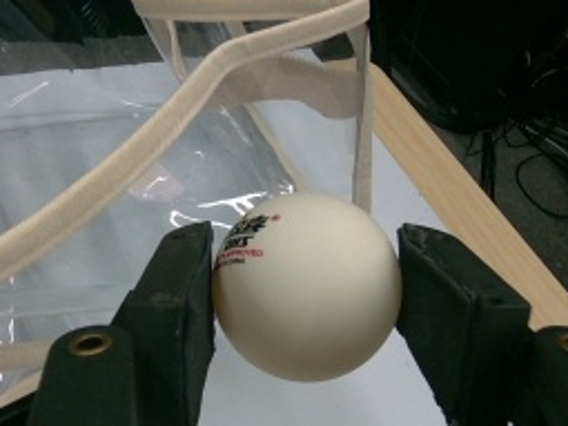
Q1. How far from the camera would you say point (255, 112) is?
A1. 43.3 centimeters

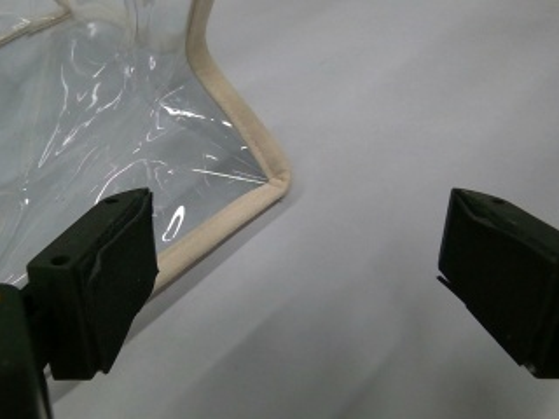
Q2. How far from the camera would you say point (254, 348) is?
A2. 12.5 centimeters

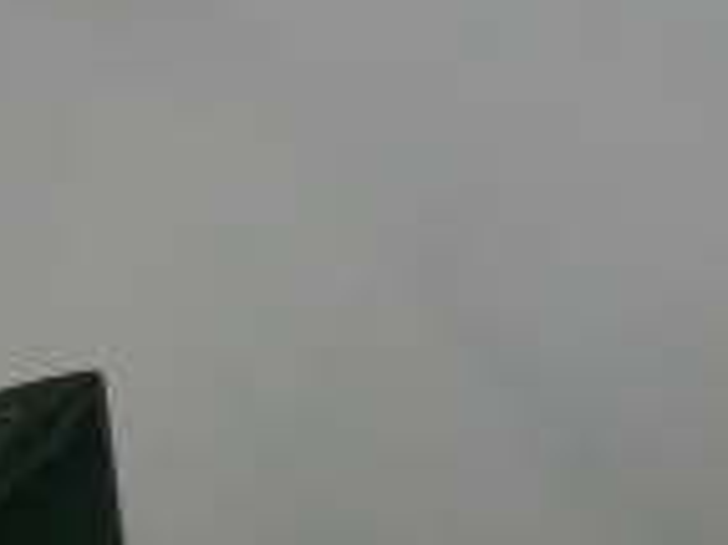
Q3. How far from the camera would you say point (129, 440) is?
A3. 19.3 centimeters

